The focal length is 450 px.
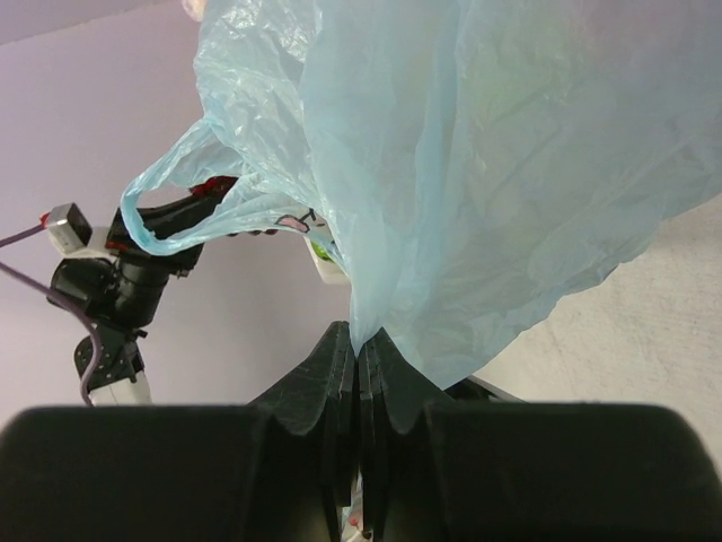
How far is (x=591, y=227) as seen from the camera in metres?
0.184

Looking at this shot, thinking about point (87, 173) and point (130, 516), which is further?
point (87, 173)

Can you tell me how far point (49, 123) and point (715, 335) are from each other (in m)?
0.960

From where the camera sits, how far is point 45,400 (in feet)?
2.640

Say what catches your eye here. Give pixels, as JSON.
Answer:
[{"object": "flimsy plastic bag", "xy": [486, 169]}]

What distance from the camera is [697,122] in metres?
0.185

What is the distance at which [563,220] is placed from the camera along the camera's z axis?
0.180 metres

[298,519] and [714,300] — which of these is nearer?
[298,519]

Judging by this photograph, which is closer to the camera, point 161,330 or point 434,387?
point 434,387

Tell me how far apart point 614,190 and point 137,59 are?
87.9 centimetres

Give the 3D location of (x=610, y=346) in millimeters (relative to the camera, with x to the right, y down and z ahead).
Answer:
(185, 56, 323)

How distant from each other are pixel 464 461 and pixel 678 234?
10.68 inches

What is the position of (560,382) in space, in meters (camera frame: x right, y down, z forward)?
(0.184, 0.103, 0.403)

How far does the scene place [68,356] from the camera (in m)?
0.811

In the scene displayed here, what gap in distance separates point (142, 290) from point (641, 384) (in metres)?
0.518

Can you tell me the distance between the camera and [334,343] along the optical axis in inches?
4.60

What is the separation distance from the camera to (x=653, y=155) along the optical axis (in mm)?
190

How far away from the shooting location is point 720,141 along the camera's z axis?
0.185 meters
